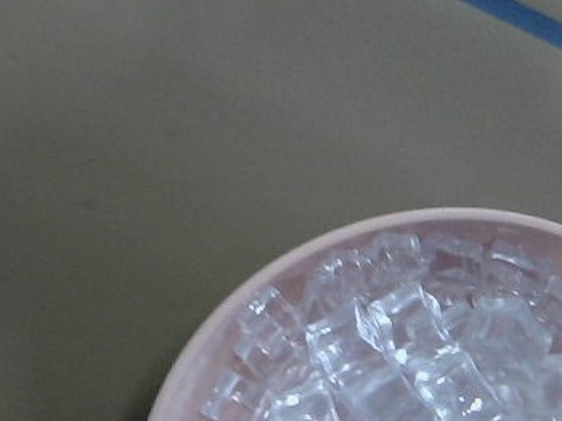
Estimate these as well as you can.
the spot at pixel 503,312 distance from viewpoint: 0.280 metres
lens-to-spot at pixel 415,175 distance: 0.329 metres
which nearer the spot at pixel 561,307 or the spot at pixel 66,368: The spot at pixel 561,307
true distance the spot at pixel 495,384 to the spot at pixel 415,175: 0.095 metres
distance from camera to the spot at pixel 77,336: 0.334 metres
